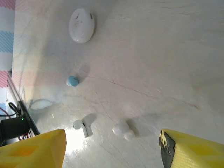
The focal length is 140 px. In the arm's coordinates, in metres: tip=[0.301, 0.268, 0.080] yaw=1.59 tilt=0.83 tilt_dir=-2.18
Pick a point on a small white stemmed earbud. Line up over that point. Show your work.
Small white stemmed earbud: at (82, 127)
Going straight down, the gripper lands at: (155, 116)
Error right in the image ≈ -0.127 m
Error up in the image ≈ -0.038 m
Image right, in the arm's axes = (cos(yaw), sin(yaw)) = (cos(1.59), sin(1.59)) = (-0.019, 1.000)
Image up, in the arm's axes = (-sin(yaw), cos(yaw)) = (-1.000, -0.019)
Move = error right · image right + error up · image up = -0.127 · (-0.019, 1.000) + (-0.038) · (-1.000, -0.019) = (0.040, -0.126) m
New position = tip + move = (0.301, 0.268) + (0.040, -0.126) = (0.341, 0.142) m
Length of the move = √(0.040² + (-0.126)²) = 0.132 m
Lined up to begin with (within 0.02 m)? 0.132 ≥ 0.02, so no
